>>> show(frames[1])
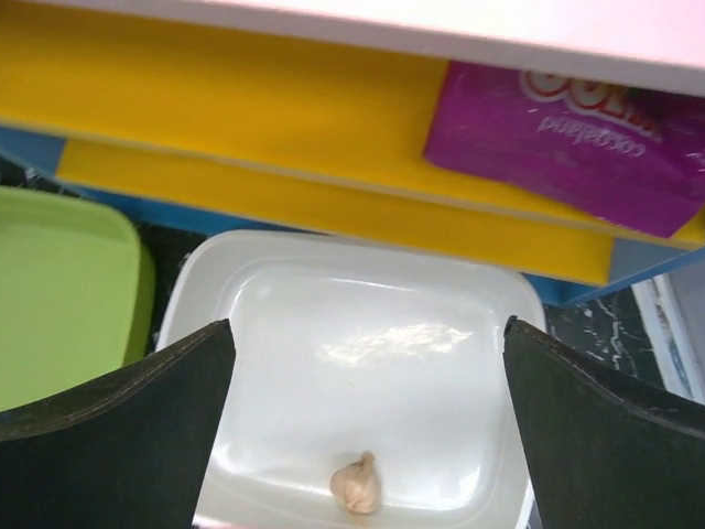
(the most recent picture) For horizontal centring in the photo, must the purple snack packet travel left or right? left
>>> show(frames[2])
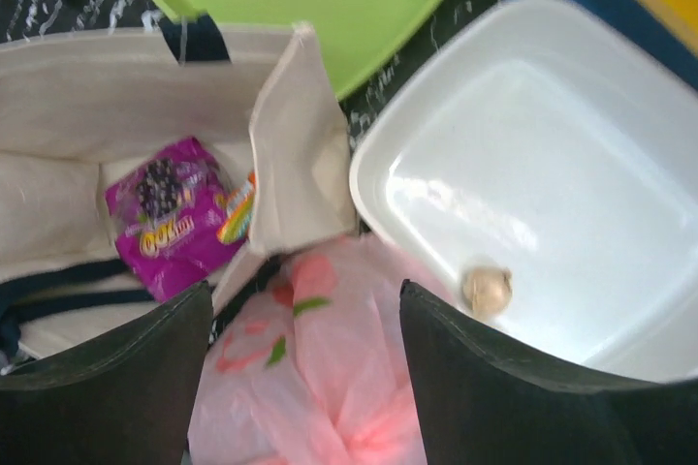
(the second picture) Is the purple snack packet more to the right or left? left
